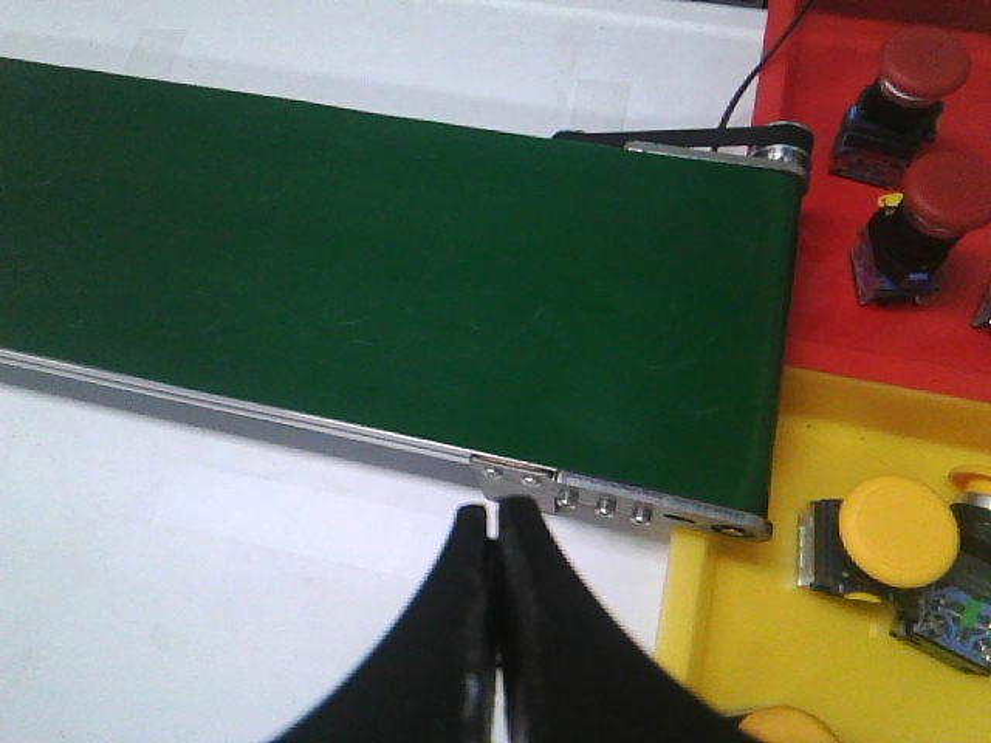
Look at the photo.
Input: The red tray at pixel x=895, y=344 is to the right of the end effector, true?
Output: Yep
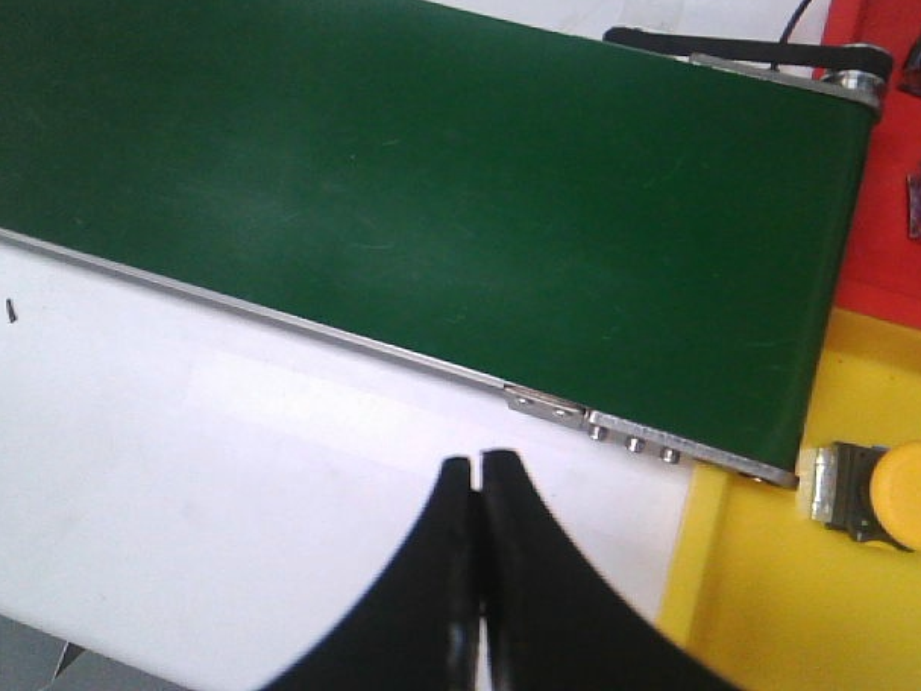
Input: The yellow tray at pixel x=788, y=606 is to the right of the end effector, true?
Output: Yep
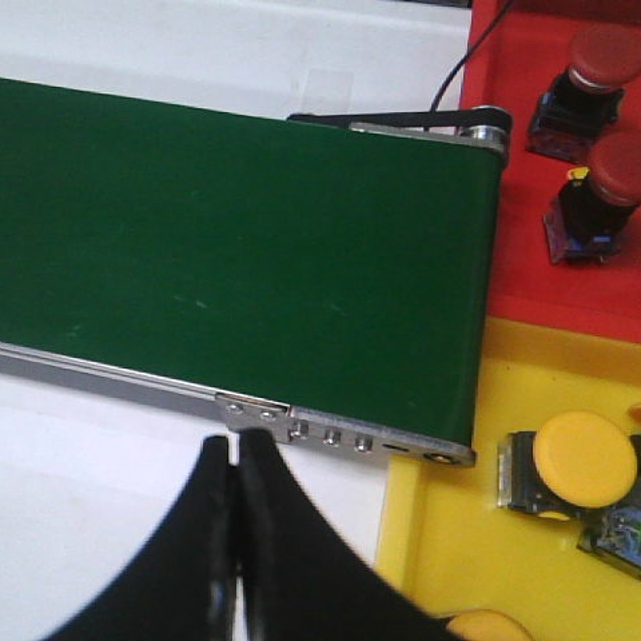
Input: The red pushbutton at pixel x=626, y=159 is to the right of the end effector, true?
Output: Yep
